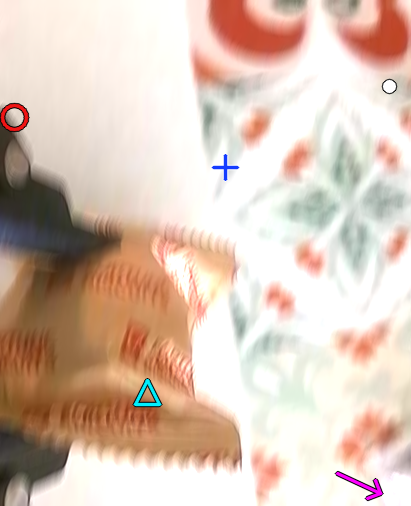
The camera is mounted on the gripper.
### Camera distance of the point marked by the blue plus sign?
0.156 m

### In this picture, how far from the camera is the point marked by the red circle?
0.141 m

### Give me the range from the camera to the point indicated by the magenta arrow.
0.177 m

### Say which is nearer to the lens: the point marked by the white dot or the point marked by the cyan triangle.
The point marked by the cyan triangle

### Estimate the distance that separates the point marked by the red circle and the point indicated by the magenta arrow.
0.201 m

